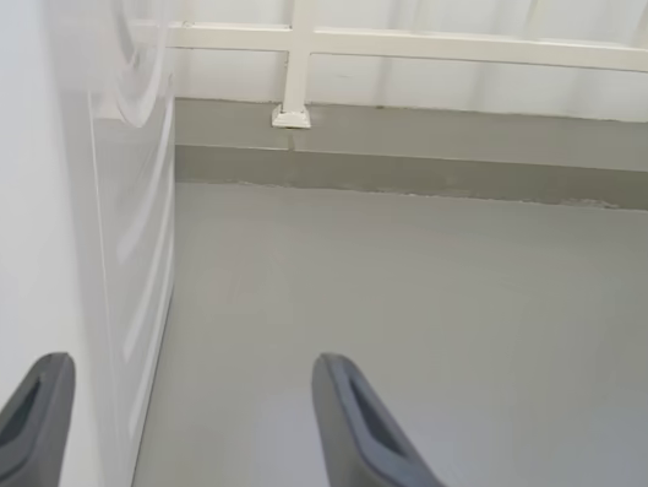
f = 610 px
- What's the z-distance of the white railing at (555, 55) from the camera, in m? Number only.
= 1.117
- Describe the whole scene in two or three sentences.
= The view looks down at a smooth, bare gray floor, with a raised ledge and a cream-white metal railing along the far side. A glossy white panel with molded curves, possibly the front of an appliance, stands on the left. Two gray gripper fingers reach in from the bottom edge.
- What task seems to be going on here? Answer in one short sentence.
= No clear task can be made out, as the gripper is open and holding nothing.
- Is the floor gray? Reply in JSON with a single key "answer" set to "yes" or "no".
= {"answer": "yes"}
